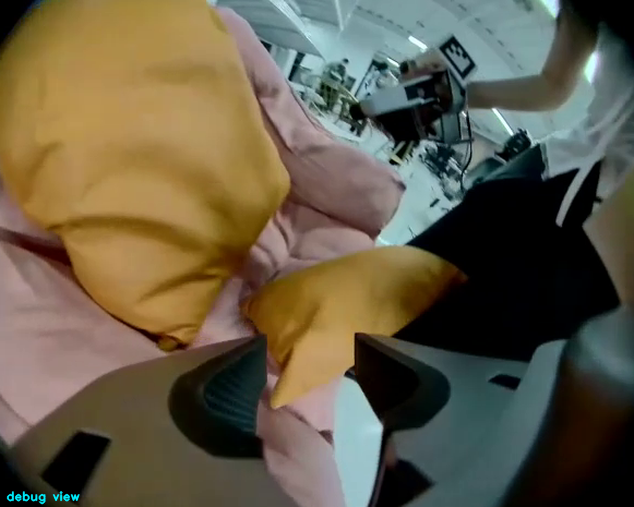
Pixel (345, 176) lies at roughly 34 cm from the camera.
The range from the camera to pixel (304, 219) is 40 cm.
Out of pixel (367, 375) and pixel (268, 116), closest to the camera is pixel (367, 375).
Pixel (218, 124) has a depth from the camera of 16 cm.
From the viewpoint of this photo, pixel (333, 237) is 37 cm away.
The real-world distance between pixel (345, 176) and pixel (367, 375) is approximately 36 cm.
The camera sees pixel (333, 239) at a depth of 37 cm.
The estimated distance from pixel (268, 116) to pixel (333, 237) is 31 cm.
